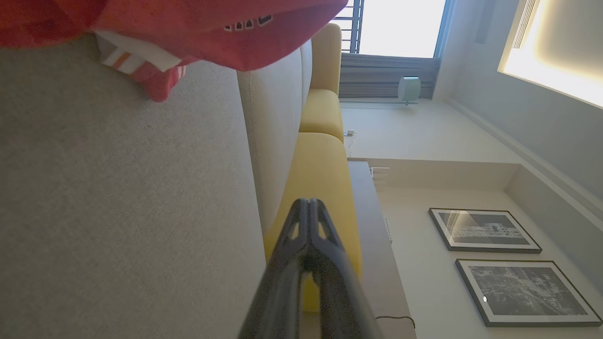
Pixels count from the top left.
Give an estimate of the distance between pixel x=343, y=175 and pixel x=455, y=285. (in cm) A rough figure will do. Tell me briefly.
Between pixel x=343, y=175 and pixel x=455, y=285, the distance is 85 cm.
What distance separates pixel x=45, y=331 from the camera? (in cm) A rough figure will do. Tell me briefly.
Pixel x=45, y=331 appears at a camera distance of 12 cm.
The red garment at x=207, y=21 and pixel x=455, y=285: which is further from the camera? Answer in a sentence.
Comparing how far the red garment at x=207, y=21 and pixel x=455, y=285 are from the camera, the farther is pixel x=455, y=285.
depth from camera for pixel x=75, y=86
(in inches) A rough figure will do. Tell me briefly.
The z-distance from the camera to pixel x=75, y=86 is 5 in.
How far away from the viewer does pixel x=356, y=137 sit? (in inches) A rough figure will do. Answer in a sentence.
In this image, the depth of pixel x=356, y=137 is roughly 92 in.
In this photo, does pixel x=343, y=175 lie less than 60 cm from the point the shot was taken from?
no
